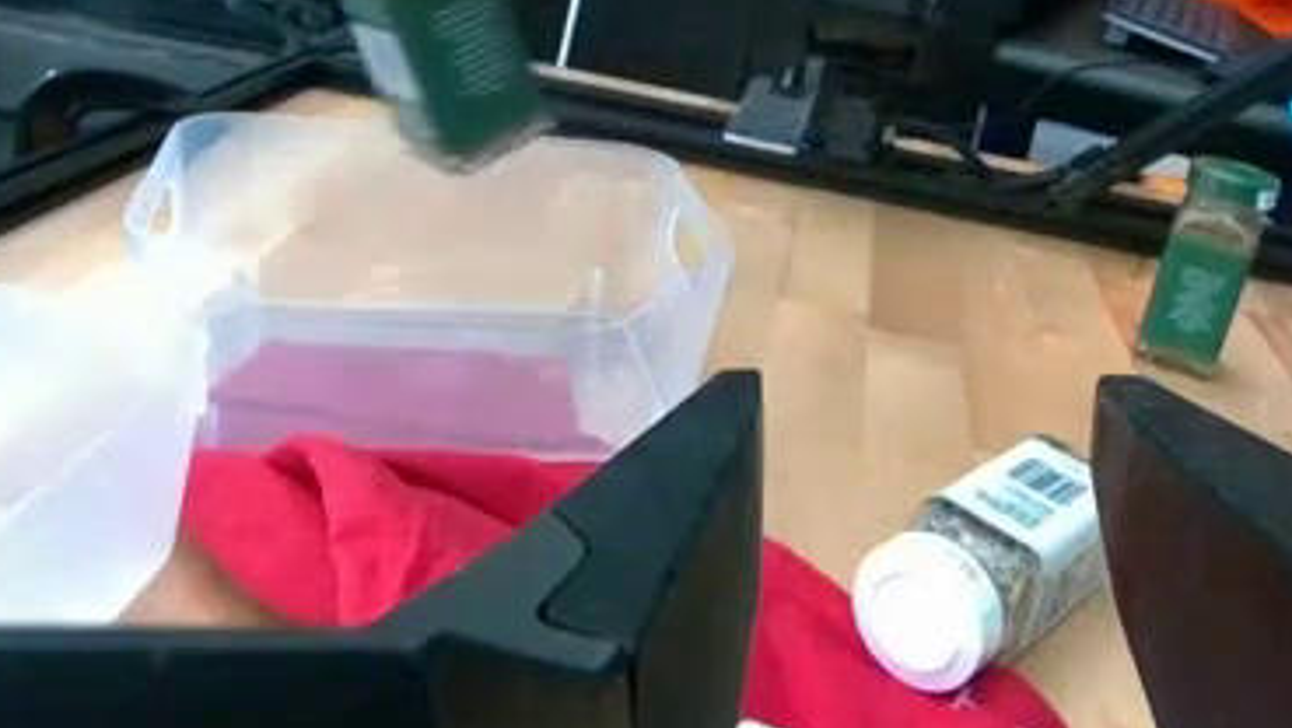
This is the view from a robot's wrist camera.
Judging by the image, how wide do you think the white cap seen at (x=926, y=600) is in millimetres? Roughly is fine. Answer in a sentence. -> The real-world width of the white cap seen at (x=926, y=600) is close to 45 mm.
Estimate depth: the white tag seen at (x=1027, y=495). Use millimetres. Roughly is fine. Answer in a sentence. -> Judging by eye, the white tag seen at (x=1027, y=495) is 369 mm from the camera.
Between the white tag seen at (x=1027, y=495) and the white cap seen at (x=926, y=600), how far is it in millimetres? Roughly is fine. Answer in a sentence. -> Taking depth into account, the white cap seen at (x=926, y=600) and the white tag seen at (x=1027, y=495) are 57 mm apart.
